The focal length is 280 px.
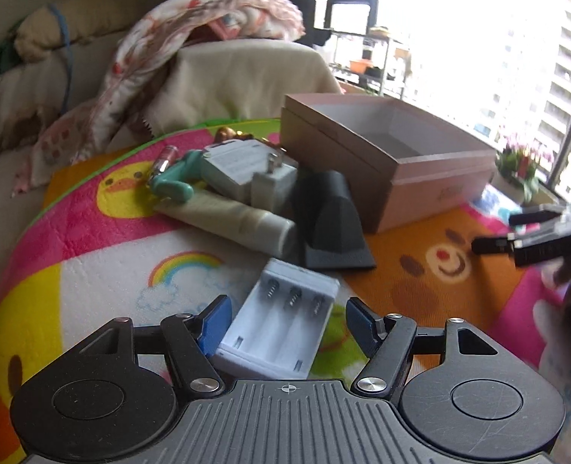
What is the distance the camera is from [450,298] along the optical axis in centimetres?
18.2

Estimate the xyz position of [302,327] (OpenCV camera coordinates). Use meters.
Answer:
(0.009, 0.051, 0.146)

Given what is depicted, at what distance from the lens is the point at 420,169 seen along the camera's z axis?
20.4 cm

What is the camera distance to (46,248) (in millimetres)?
180

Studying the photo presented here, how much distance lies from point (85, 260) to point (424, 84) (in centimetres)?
263.8

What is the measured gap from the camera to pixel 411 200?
22.4 centimetres

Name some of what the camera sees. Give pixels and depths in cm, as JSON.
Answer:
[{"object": "white plastic battery charger", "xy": [282, 321], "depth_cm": 14.9}]

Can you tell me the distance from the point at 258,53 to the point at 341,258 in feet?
1.200

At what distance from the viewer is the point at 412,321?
0.092 meters

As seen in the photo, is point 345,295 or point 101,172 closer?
point 345,295

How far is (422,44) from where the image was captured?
1.852 m

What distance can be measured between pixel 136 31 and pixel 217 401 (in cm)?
53.0

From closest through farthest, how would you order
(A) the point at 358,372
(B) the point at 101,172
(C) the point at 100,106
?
(A) the point at 358,372 < (B) the point at 101,172 < (C) the point at 100,106

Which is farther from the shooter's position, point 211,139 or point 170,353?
point 211,139

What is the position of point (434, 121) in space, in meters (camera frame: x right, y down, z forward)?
(0.207, -0.154, 0.334)

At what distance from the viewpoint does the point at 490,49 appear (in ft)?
4.661

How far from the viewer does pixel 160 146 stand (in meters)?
0.333

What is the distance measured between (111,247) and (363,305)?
0.184m
